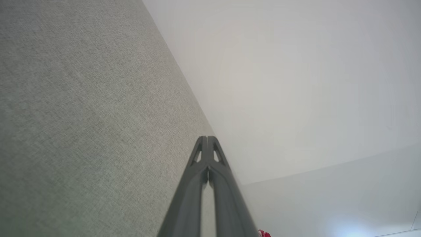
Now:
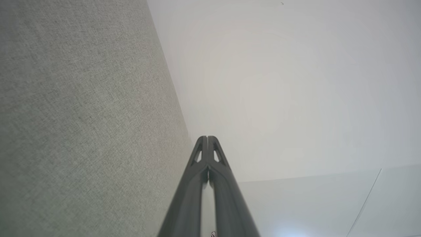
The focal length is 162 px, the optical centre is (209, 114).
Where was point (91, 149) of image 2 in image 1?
[130, 165]
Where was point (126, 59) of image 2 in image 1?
[145, 81]
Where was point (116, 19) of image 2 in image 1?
[129, 48]
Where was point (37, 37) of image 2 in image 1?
[70, 81]
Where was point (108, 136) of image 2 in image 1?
[142, 151]
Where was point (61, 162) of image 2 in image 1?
[108, 180]
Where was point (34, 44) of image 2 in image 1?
[69, 87]
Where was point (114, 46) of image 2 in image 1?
[132, 72]
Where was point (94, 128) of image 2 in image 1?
[129, 147]
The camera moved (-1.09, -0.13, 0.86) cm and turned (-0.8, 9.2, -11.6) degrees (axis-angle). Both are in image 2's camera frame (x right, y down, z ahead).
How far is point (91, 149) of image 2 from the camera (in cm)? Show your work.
Match in image 1: (130, 165)
Lens distortion: small
With the camera's turn undone = (130, 165) rotated by (0.8, -9.2, 11.6) degrees = (86, 146)
Disparity in x = 86 - 91 = -5 px, too small to triangulate
Depth: about 16.1 cm
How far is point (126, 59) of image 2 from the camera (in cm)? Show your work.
Match in image 1: (145, 81)
Lens distortion: small
With the camera's turn undone = (145, 81) rotated by (0.8, -9.2, 11.6) degrees = (122, 60)
Disparity in x = 122 - 126 = -4 px, too small to triangulate
Depth: about 23.2 cm
